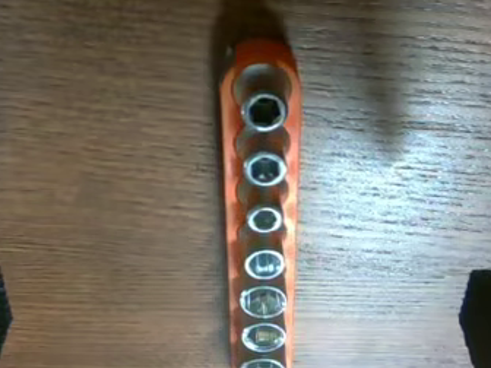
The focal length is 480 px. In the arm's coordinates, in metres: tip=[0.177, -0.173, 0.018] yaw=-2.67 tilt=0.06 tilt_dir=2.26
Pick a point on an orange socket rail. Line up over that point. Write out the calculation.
Orange socket rail: at (263, 221)
Spot straight below the gripper: (228, 238)
Offset right in the image: about 0.008 m
Offset up in the image: about 0.008 m
Image right, in the arm's axes = (cos(yaw), sin(yaw)) = (cos(-2.67), sin(-2.67)) = (-0.891, -0.454)
Image up, in the arm's axes = (-sin(yaw), cos(yaw)) = (0.454, -0.891)
Move = offset right * image right + offset up * image up = 0.008 * (-0.891, -0.454) + 0.008 * (0.454, -0.891) = (-0.003, -0.011) m
Goal = tip + move = (0.177, -0.173) + (-0.003, -0.011) = (0.174, -0.184) m
Length of the move = sqrt((-0.003)^2 + (-0.011)^2) = 0.011 m
Lined up before the move (within 0.02 m)? 0.011 < 0.02, so yes
